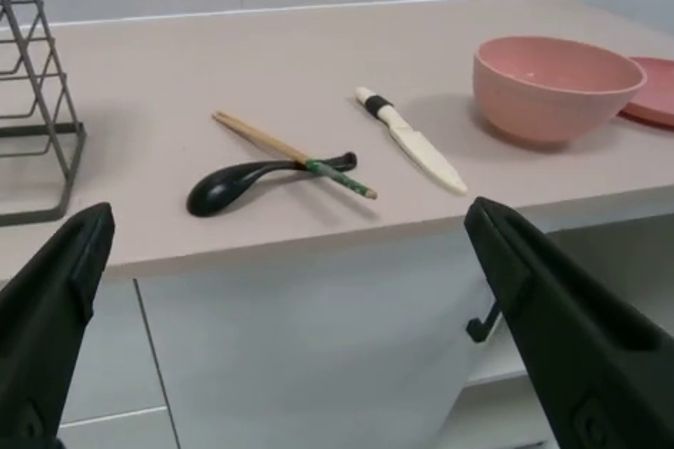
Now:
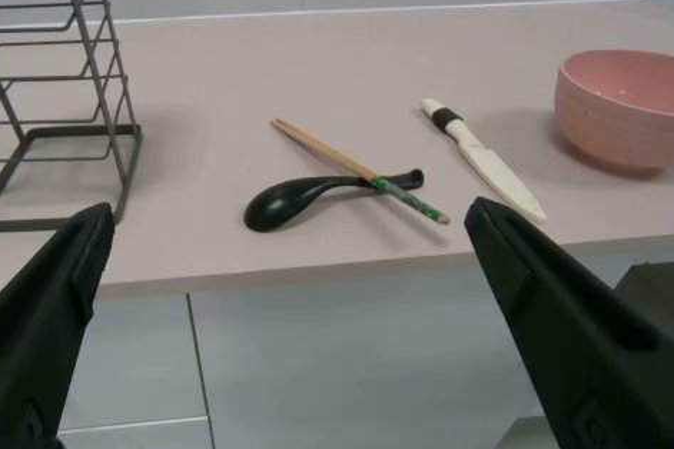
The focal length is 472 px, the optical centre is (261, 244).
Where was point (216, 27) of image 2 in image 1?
[157, 26]
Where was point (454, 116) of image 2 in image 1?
[384, 102]
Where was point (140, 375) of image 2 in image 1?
[95, 366]
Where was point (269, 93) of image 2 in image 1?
[210, 87]
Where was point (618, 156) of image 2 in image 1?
[529, 132]
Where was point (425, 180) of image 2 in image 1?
[358, 162]
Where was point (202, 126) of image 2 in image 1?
[144, 121]
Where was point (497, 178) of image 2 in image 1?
[424, 156]
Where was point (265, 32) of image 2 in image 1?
[205, 29]
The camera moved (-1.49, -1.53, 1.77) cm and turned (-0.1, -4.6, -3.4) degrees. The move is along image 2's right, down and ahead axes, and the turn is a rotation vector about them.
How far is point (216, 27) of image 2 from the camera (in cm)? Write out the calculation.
Same point in image 1: (157, 26)
Lens distortion: small
Without the rotation = (157, 26) rotated by (0.1, 4.6, 3.4) degrees = (209, 23)
Disparity in x = 209 - 216 = -7 px, too small to triangulate
Depth ≈ 75.7 cm
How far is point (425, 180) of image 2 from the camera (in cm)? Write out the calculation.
Same point in image 1: (358, 162)
Lens distortion: small
Without the rotation = (358, 162) rotated by (0.1, 4.6, 3.4) degrees = (403, 167)
Disparity in x = 403 - 425 = -22 px
Pixels from centre = 403 - 261 = 142 px
Depth = (focal length × move right - pixels from centre × move ahead) / disparity = (472 × (-1.49) - 142 × 1.77) / (-22) = (-703.28 - 251.34) / (-22) = -954.62 / (-22) = 43.4 cm
